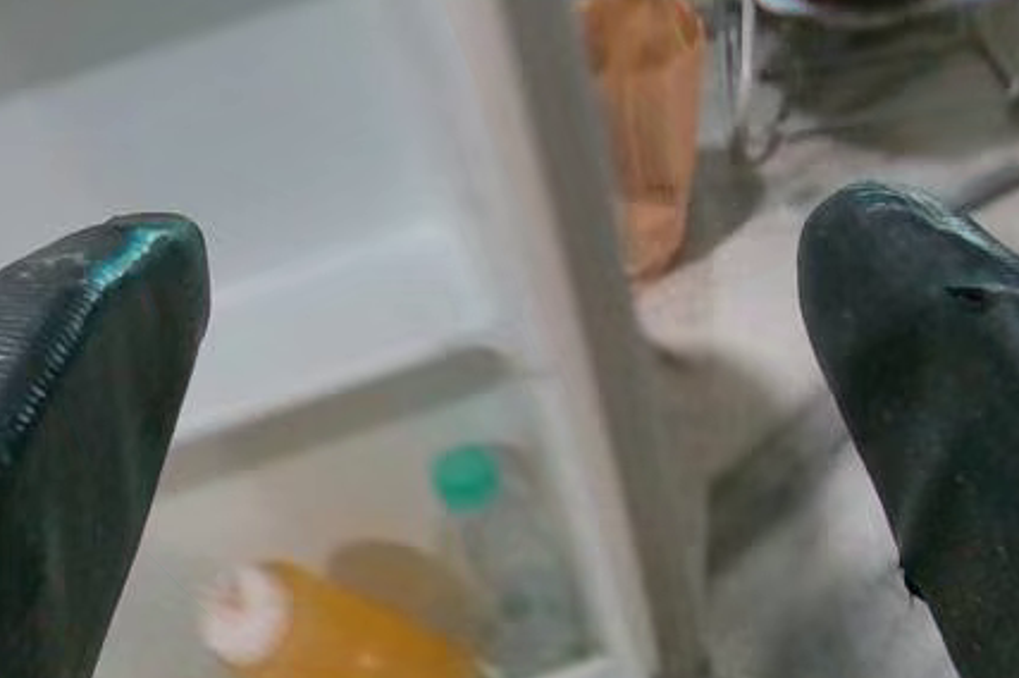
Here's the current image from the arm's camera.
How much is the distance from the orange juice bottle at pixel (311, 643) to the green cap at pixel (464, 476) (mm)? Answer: Estimated: 97 mm.
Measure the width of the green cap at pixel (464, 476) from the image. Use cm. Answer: roughly 3.1 cm
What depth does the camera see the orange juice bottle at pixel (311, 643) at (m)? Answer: It's 0.424 m away.
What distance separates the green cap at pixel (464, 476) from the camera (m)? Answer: It's roughly 0.446 m from the lens.
